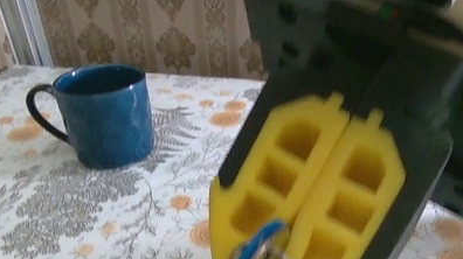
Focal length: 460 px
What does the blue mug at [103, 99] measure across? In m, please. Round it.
0.12 m
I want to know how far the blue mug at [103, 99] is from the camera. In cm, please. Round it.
42 cm
